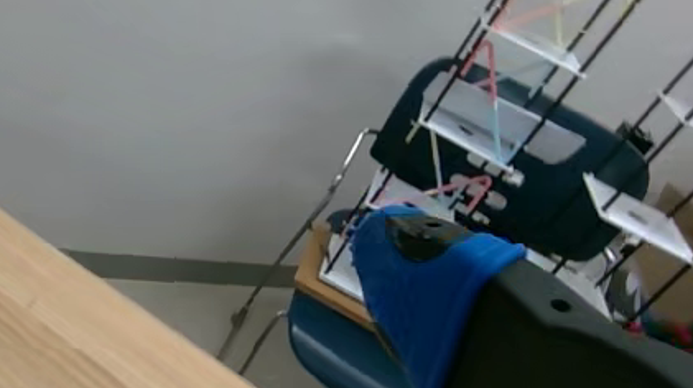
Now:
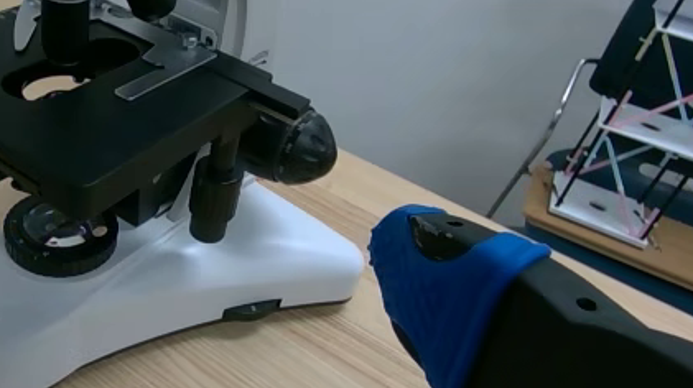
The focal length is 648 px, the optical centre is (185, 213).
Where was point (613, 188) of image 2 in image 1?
hidden
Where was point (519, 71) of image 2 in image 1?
[314, 126]
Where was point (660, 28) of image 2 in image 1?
[423, 120]
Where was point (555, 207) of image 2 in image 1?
[324, 274]
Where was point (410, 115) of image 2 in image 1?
[211, 156]
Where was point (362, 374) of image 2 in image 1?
out of view
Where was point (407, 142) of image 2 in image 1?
[207, 181]
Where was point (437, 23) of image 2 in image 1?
[239, 71]
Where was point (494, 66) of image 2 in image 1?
[292, 119]
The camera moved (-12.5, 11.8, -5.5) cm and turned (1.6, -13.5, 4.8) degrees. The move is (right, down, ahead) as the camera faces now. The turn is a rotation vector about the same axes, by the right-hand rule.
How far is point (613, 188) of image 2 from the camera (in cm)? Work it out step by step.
Match in image 1: hidden, so can't triangulate
Depth by eye: about 117.5 cm
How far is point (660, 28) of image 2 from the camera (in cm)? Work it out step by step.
Match in image 1: (423, 120)
Lens distortion: too large to triangulate
Depth by eye: about 92.3 cm
